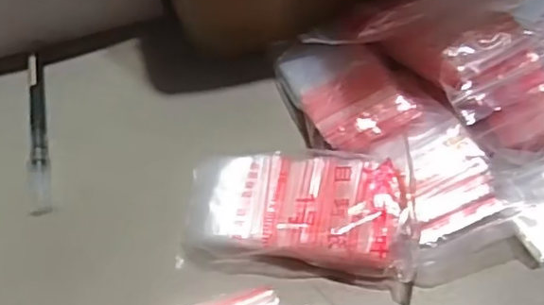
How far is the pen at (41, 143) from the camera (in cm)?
38.2
